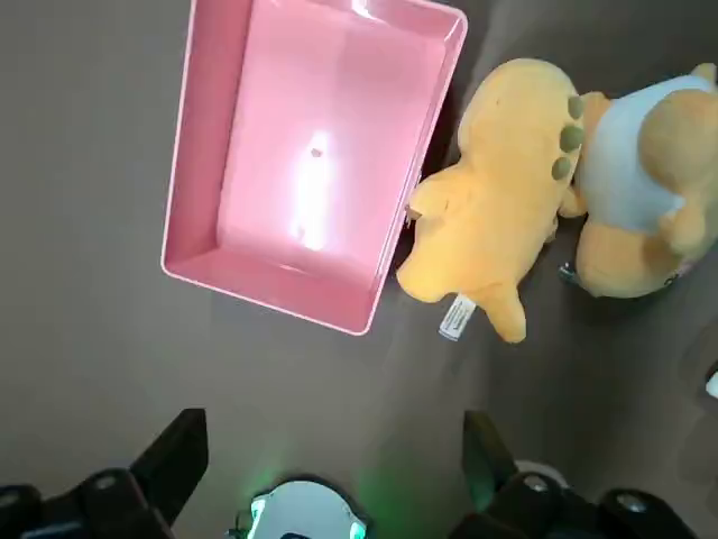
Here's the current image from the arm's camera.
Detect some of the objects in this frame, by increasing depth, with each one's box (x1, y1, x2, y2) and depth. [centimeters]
yellow plush toy: [576, 64, 718, 298]; 37.4 cm
yellow plush toy: [398, 60, 583, 342]; 39.7 cm
pink plastic tray: [162, 0, 467, 335]; 50.6 cm

